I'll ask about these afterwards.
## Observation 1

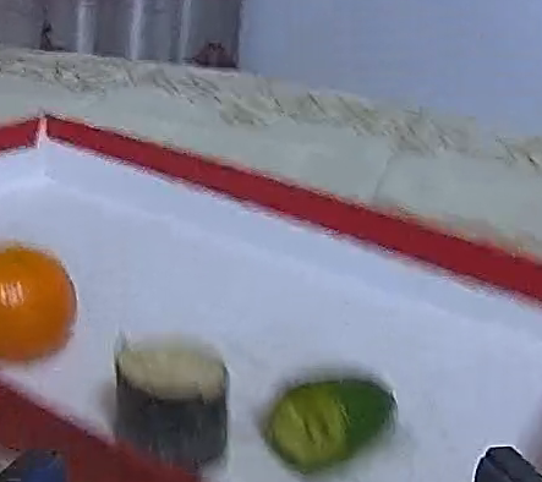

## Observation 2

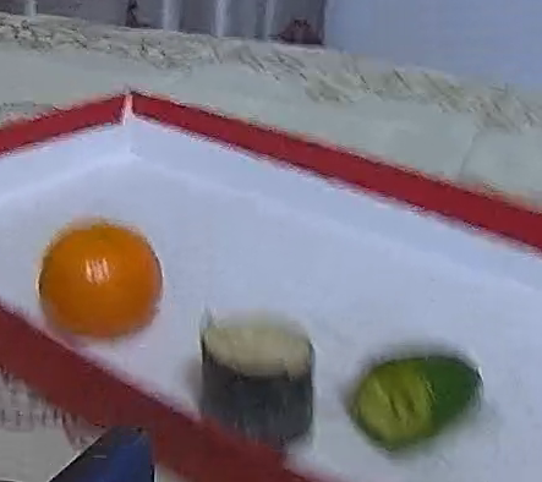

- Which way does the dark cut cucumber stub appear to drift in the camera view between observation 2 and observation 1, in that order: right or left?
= left
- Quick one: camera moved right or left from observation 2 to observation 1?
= right
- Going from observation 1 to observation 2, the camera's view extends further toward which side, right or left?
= left
